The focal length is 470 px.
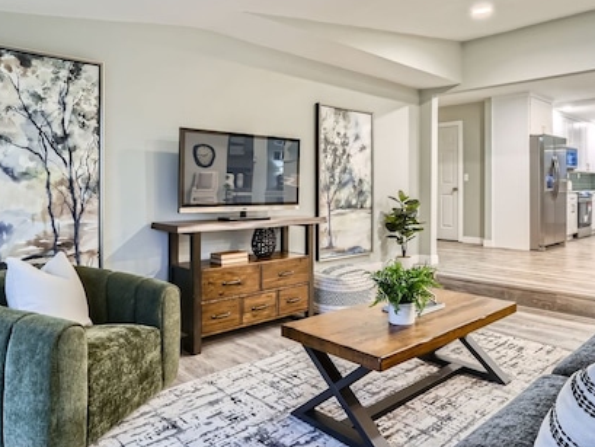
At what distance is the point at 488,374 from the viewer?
8.87ft

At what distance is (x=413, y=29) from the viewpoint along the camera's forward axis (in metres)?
4.30

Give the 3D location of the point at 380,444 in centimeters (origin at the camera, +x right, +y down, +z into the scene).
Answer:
(36, 94, 203)

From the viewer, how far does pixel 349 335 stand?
2.21 meters

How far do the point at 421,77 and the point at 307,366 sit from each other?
3471 mm

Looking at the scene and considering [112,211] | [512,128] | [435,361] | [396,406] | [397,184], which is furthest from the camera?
[512,128]

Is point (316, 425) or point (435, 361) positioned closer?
point (316, 425)

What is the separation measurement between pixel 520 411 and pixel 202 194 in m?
2.73

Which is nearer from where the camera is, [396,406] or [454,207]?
[396,406]

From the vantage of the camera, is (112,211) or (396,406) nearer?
(396,406)

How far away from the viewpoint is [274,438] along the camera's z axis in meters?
2.24

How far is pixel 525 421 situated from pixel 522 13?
12.7 feet

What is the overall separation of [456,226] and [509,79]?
3334 millimetres

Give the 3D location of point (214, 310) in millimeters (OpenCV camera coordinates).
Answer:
(-575, 616, 3496)

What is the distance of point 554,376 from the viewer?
182cm

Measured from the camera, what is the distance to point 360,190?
5077 millimetres

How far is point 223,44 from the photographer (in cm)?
392

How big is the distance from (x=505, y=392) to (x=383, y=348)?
1016mm

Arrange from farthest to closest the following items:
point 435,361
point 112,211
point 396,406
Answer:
point 112,211 > point 435,361 > point 396,406

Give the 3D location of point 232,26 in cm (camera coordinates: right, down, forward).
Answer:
(-50, -154, 367)

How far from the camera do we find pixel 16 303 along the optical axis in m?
2.53

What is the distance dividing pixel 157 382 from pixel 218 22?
8.31 ft

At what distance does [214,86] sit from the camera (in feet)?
12.8
